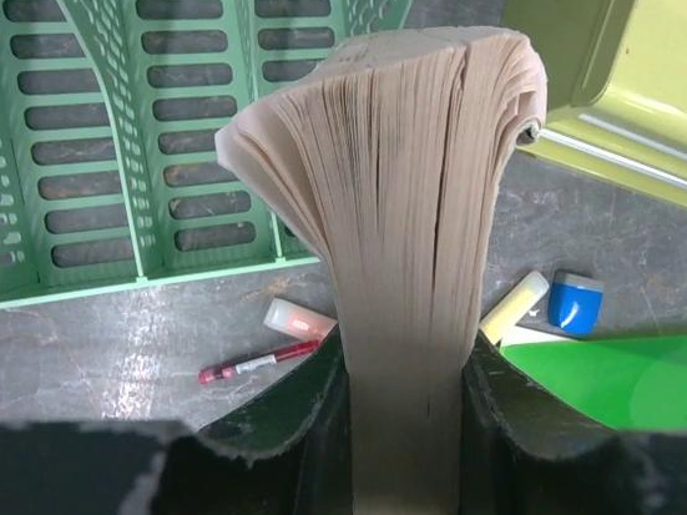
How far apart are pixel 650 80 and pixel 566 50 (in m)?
0.064

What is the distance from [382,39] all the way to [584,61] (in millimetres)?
240

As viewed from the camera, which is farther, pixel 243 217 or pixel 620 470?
pixel 243 217

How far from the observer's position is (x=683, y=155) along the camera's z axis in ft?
1.101

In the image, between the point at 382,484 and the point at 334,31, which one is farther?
the point at 334,31

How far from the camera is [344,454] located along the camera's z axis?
91 millimetres

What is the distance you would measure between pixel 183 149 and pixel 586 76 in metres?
0.282

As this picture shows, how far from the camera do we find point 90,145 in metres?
0.403

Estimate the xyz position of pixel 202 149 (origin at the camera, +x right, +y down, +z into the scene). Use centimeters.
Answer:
(-10.2, -8.0, 41.4)

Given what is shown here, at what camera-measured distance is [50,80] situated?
0.394 metres

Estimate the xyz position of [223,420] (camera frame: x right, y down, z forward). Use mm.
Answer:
(-17, 24, 81)

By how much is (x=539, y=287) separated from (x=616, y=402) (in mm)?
144

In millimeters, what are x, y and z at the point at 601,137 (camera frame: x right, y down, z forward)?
(194, -91, 383)

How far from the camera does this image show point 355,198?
10.3 centimetres

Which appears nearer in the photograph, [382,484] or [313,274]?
[382,484]

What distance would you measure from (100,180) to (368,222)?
353mm

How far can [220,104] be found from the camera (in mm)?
413

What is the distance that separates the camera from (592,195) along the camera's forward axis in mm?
479

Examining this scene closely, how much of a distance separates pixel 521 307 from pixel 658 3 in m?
0.264

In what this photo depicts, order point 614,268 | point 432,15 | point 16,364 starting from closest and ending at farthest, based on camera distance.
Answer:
point 16,364, point 432,15, point 614,268

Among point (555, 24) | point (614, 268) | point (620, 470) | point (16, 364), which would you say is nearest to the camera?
point (620, 470)

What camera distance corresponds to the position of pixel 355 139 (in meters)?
0.100

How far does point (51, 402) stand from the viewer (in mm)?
414
